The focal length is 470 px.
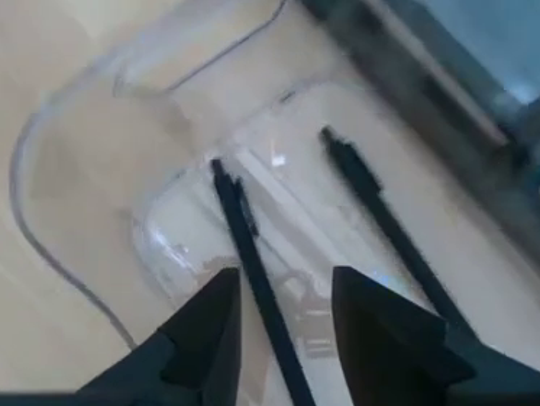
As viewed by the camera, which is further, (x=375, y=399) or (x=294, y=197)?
(x=294, y=197)

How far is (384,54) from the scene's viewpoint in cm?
25.3

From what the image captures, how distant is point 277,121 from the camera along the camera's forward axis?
0.251m

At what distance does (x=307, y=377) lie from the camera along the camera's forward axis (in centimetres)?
23.0

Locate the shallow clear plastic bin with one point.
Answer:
(188, 232)

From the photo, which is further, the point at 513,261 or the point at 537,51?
the point at 537,51

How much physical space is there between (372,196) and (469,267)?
2.47 inches

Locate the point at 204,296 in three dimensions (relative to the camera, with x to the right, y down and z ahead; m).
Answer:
(-0.012, 0.017, 0.087)

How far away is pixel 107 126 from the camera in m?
0.243

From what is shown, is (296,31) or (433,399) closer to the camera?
(433,399)

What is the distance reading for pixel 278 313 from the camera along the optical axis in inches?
9.00

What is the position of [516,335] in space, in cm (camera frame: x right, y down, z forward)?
(12.5, 6.7, 24.3)

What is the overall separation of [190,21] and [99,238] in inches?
5.03

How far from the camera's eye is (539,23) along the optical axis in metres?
0.275

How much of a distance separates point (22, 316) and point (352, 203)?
17.5cm

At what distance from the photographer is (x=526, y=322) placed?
0.244 metres

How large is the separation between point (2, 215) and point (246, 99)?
0.139 meters

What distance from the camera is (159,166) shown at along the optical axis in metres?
0.242
